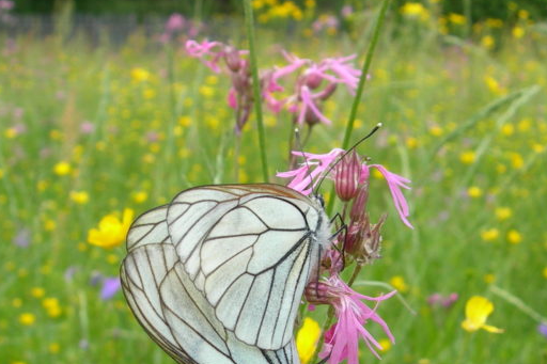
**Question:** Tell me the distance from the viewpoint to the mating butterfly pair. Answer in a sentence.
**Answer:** It's about 0.229 metres away.

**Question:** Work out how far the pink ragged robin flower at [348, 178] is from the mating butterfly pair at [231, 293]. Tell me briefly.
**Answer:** Around 0.032 metres.

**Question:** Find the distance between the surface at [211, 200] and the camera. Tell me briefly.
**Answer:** 0.233 metres from the camera.

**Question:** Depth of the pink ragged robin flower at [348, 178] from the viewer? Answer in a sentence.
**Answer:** The pink ragged robin flower at [348, 178] sits about 0.236 metres away.

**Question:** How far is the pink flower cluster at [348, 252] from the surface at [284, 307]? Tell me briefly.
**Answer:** roughly 0.019 metres

